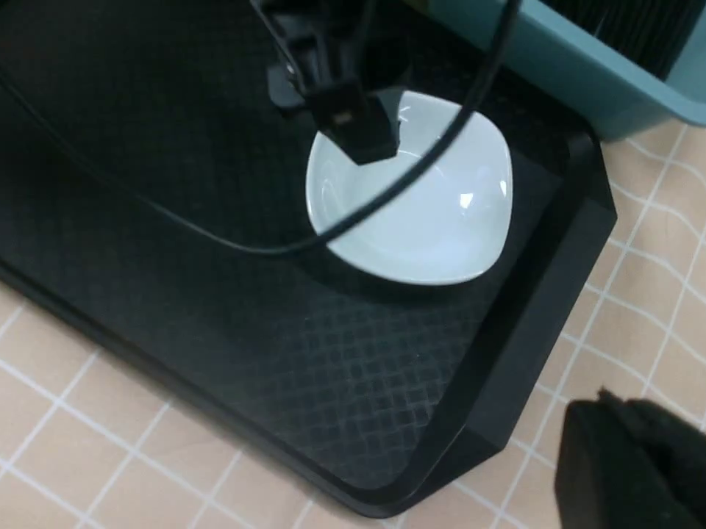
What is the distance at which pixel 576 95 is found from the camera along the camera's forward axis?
44.6 centimetres

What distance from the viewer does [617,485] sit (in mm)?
83

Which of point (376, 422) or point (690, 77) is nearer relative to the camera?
point (376, 422)

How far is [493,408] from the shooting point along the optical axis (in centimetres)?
37.9

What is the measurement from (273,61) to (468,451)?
0.279 meters

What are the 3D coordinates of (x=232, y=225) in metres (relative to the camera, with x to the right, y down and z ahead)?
(-0.074, -0.024, 0.408)

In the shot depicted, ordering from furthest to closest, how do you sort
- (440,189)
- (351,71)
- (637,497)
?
(440,189)
(351,71)
(637,497)

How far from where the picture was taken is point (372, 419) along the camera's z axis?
0.386m

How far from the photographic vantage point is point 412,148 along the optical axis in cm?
43.0

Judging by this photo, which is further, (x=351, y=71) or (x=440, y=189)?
(x=440, y=189)

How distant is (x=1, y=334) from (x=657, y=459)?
36.3 centimetres

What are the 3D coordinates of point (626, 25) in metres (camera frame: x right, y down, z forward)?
(0.207, -0.181, 0.507)

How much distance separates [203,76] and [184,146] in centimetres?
5.2

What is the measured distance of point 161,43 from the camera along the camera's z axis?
43.7cm

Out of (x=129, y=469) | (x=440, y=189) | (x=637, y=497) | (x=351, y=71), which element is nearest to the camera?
(x=637, y=497)

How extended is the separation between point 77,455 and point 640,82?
1.235 feet

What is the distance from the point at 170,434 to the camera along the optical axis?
36.8 centimetres

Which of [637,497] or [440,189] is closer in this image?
[637,497]

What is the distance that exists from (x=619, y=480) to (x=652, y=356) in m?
0.380

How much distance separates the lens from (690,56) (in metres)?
0.487

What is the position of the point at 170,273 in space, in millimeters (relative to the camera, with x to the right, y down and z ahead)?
(-106, 5, 391)

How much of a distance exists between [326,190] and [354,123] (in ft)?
0.418

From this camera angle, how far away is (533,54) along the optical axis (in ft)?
1.418
